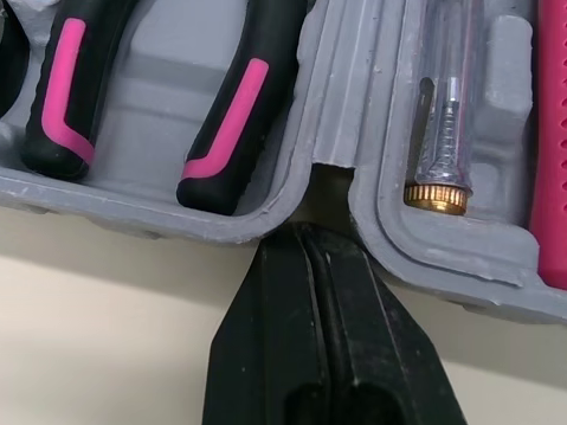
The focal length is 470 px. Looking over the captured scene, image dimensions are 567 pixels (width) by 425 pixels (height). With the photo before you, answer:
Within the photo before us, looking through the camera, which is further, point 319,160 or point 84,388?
point 84,388

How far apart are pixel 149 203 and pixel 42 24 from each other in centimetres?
6.2

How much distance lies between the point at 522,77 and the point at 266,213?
0.227 feet

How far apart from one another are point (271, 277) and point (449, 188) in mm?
44

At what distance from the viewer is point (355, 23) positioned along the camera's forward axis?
0.292ft

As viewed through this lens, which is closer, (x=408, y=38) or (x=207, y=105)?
(x=408, y=38)

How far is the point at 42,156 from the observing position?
89 millimetres

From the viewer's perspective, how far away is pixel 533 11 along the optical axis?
0.122m

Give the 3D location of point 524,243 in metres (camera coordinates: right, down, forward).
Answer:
(0.041, 0.005, 0.080)

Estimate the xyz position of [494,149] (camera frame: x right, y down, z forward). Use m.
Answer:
(0.050, -0.015, 0.111)

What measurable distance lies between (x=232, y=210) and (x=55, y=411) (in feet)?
0.204

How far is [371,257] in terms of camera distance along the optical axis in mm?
78

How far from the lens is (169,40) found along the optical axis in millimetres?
115

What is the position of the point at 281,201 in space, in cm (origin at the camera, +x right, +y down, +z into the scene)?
(0.0, -0.2, 7.8)

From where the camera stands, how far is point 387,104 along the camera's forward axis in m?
0.085

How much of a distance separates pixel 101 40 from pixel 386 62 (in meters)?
0.065

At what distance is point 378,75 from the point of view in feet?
0.283

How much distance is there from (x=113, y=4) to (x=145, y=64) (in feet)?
0.051

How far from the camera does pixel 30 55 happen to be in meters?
0.111

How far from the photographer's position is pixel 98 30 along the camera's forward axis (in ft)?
0.337

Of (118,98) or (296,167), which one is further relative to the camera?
(118,98)
